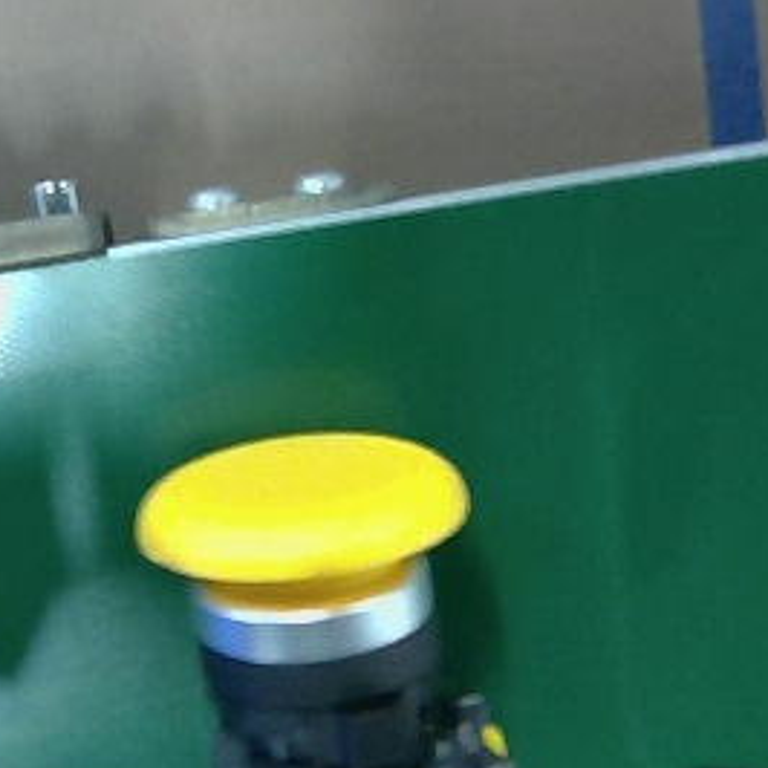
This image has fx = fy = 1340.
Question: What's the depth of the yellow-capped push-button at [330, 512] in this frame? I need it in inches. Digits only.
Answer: 6.6

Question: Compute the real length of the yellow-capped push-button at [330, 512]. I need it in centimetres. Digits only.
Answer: 4.3

